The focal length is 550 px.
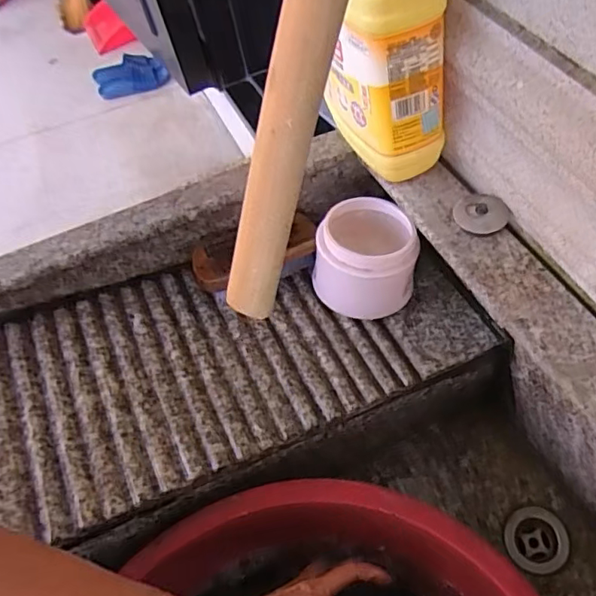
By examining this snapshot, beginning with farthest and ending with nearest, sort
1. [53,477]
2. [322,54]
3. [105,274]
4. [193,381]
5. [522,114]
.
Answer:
1. [105,274]
2. [193,381]
3. [53,477]
4. [522,114]
5. [322,54]

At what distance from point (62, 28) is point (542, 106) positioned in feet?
8.10

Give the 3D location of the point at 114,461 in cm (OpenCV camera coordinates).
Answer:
(-13.7, 12.7, 44.3)

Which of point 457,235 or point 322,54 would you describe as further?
point 457,235

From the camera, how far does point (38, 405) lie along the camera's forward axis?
47.5cm

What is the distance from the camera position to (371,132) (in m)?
0.45

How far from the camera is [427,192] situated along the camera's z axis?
49.3 cm

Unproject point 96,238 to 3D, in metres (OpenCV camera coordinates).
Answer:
(-0.172, -0.051, 0.508)

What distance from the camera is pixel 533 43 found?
346 millimetres

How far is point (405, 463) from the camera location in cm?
55.1

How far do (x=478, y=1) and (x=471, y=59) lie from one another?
3.9cm

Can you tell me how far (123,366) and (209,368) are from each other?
0.242ft

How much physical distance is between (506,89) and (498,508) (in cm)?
38.3

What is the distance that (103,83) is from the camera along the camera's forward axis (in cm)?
206.3

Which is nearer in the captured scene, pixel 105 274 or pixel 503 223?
pixel 503 223

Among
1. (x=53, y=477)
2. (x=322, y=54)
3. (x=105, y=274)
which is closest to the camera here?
(x=322, y=54)

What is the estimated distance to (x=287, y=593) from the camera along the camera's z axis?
1.311 ft

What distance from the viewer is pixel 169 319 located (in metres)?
0.53

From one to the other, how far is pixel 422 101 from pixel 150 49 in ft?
5.70

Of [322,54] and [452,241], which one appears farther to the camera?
[452,241]

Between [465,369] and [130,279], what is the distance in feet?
1.11

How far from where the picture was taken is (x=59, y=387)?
48.5 centimetres

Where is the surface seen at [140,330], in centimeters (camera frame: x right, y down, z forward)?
(-13.9, 3.0, 52.3)
